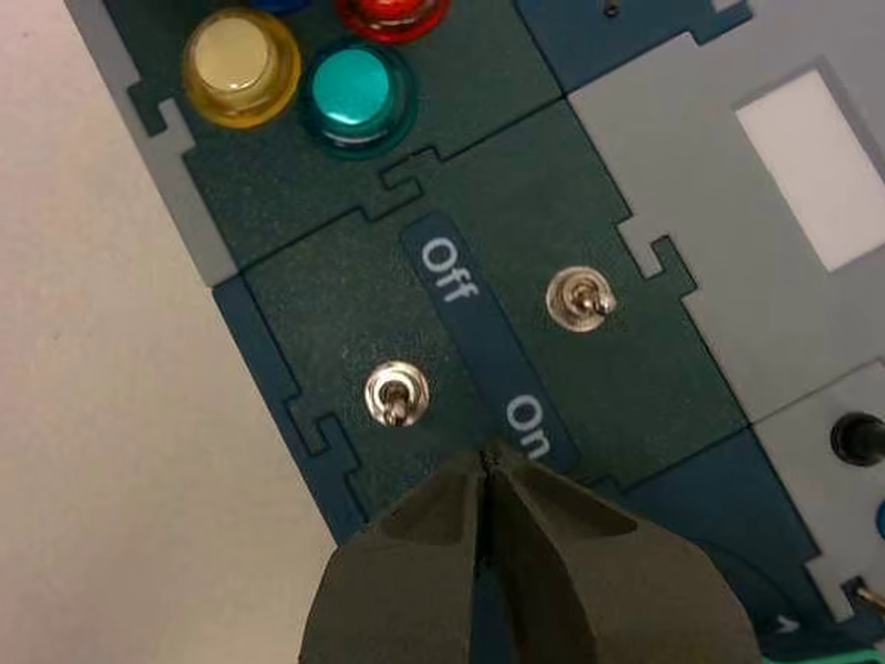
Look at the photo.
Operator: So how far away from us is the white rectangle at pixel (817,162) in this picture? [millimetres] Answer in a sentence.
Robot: The white rectangle at pixel (817,162) sits 164 mm from the camera.
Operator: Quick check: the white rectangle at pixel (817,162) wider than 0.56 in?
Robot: yes
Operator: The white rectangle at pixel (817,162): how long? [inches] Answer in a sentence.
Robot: In the real world, the longest dimension of the white rectangle at pixel (817,162) is about 1.9 in.
